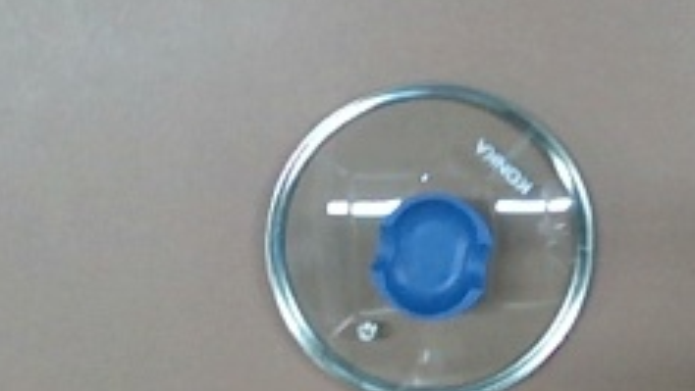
Tell me how wide the blue knob located at (x=434, y=242) is.
5.4 cm
